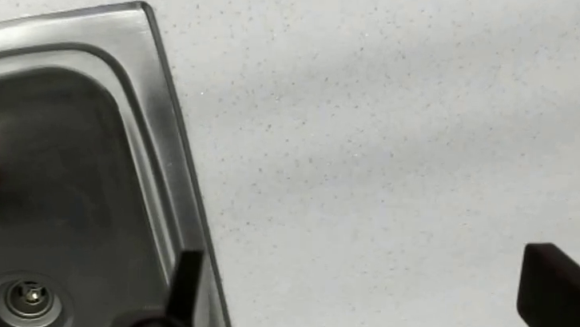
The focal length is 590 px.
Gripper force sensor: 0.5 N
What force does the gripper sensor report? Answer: The gripper force sensor reports 0.5 N.
How far apart, point to point, are the sink at x=152, y=121 and the spot at x=152, y=180? Answer: 5.3 cm
The spot at x=579, y=149 is it farther from camera than the sink at x=152, y=121? Answer: Yes
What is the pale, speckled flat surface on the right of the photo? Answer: It is a countertop.
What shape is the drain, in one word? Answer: Round
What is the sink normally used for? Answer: It is normally used for washing things such as dishes or hands.
